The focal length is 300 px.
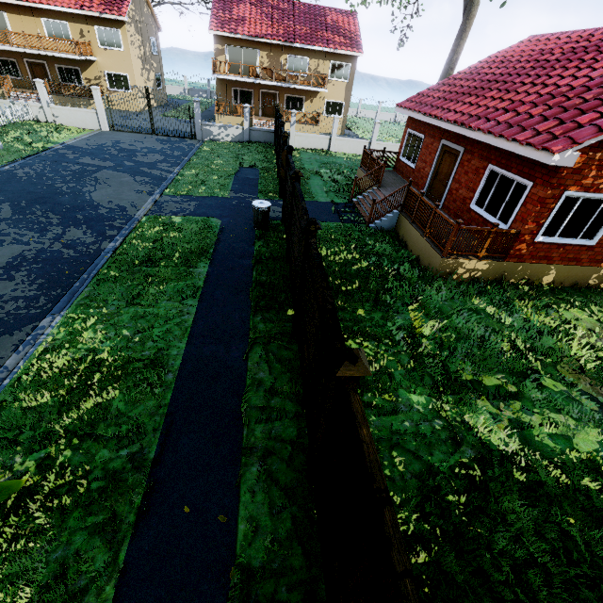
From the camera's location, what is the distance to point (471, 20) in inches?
904

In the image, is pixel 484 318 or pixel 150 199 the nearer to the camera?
pixel 484 318

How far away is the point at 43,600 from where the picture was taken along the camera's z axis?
3.16 metres

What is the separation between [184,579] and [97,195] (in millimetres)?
13106

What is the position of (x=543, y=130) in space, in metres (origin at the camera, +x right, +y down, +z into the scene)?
(6.11, -4.32, 7.62)

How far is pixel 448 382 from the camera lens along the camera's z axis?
232 inches

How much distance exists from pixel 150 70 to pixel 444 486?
4152 cm

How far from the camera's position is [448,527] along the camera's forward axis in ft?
12.7

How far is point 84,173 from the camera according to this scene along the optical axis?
44.8 feet

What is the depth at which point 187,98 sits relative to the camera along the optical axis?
41406 millimetres

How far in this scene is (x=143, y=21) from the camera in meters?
29.0

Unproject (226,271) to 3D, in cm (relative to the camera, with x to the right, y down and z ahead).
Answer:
(-209, -83, 841)

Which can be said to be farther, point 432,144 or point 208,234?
point 432,144

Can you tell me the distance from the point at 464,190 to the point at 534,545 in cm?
1034

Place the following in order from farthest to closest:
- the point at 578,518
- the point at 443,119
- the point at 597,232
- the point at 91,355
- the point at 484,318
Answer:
the point at 443,119 → the point at 597,232 → the point at 484,318 → the point at 91,355 → the point at 578,518

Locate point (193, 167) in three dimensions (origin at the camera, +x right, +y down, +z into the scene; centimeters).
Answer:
(-575, -716, 1608)

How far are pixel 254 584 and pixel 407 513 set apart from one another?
203 centimetres

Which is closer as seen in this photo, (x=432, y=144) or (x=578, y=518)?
(x=578, y=518)

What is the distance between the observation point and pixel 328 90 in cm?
2938

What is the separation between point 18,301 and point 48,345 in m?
1.86

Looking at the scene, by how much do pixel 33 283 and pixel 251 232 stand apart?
19.9 feet

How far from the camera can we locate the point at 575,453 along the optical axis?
490 cm

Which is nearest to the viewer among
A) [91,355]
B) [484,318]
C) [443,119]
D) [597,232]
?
[91,355]
